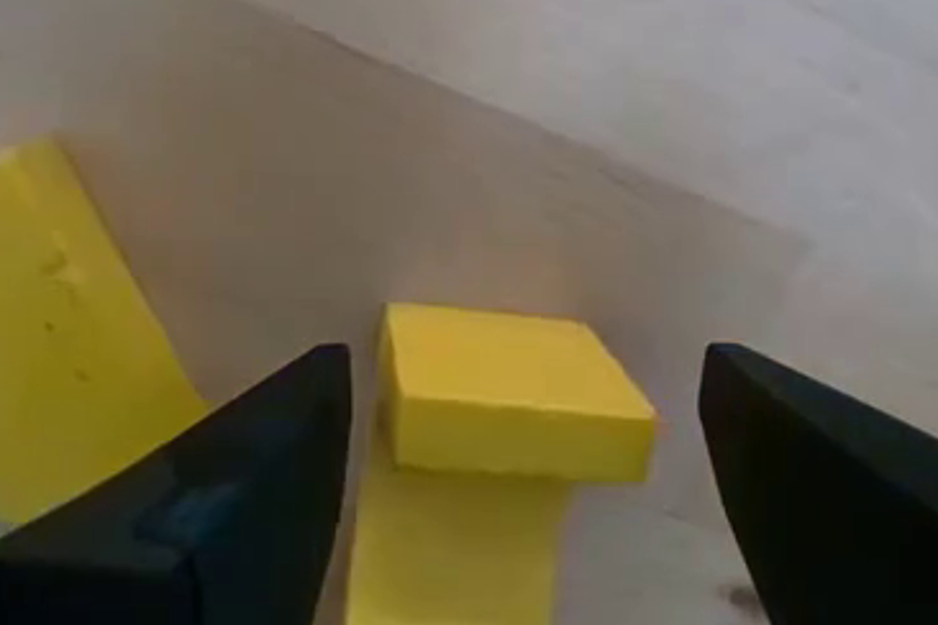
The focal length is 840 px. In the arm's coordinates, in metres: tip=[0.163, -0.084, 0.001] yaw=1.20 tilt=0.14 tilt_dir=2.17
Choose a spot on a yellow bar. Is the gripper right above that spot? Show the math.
Yellow bar: pixel (508, 400)
Going straight down, the gripper lands at: (536, 383)
Error right in the image ≈ -0.006 m
Error up in the image ≈ 0.004 m
Image right, in the arm's axes = (cos(yaw), sin(yaw)) = (cos(1.20), sin(1.20)) = (0.362, 0.932)
Image up, in the arm's axes = (-sin(yaw), cos(yaw)) = (-0.932, 0.362)
Move = error right · image right + error up · image up = -0.006 · (0.362, 0.932) + 0.004 · (-0.932, 0.362) = (-0.006, -0.004) m
Goal = tip + move = (0.163, -0.084) + (-0.006, -0.004) = (0.157, -0.088) m
Distance to move = √((-0.006)² + (-0.004)²) = 0.007 m
Lined up (within 0.02 m)? 0.007 < 0.02, so yes
